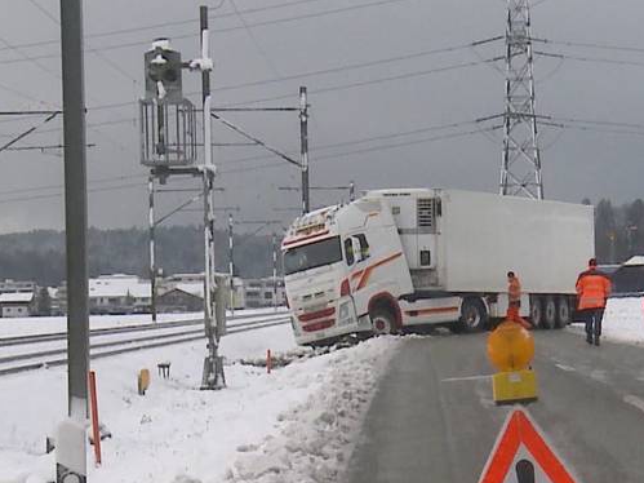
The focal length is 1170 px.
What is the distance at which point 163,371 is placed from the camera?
26190 mm

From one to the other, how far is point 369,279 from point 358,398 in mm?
17653

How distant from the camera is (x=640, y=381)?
17.7 meters

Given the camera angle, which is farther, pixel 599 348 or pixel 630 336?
pixel 630 336

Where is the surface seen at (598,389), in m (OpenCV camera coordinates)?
(3.94, 2.11, 16.40)

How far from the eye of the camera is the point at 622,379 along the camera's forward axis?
59.8 ft

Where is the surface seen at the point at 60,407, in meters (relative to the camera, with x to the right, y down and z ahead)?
(-4.29, 2.74, 19.67)

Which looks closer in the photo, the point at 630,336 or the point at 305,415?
the point at 305,415

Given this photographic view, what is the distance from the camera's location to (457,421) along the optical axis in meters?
13.2

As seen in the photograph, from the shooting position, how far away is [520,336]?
6110 millimetres

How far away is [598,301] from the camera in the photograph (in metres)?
28.1

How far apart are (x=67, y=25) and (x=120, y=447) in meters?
7.17

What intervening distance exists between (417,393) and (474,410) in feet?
8.97

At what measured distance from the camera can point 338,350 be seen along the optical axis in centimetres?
3166

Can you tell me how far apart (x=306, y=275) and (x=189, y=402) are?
13694 mm

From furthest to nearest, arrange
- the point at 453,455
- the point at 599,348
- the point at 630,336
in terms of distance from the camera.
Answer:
the point at 630,336, the point at 599,348, the point at 453,455

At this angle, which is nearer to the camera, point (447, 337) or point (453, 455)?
point (453, 455)

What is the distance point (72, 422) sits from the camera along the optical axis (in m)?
6.36

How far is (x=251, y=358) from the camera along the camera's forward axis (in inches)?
1397

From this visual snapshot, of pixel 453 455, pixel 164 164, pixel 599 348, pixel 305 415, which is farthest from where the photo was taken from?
pixel 599 348

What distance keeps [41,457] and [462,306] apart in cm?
2358

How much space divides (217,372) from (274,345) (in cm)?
1869

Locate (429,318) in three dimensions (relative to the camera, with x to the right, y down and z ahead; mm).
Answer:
(3282, 2357, 35786)
